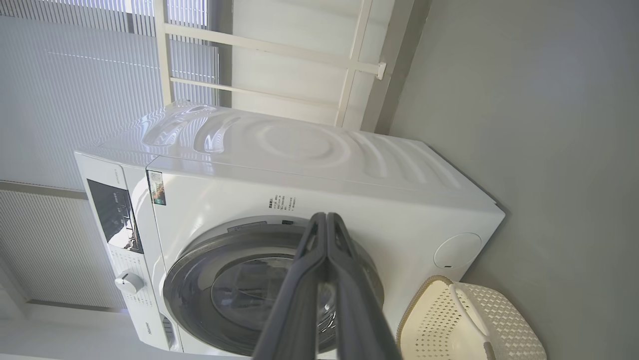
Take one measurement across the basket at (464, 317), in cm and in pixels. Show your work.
True size ~ 22.9 cm
Edges: (403, 317), (522, 317)
Size in the image = 522 - 403 = 119 px
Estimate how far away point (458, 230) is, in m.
0.475
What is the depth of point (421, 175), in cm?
54.3
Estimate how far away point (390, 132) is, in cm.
105.7
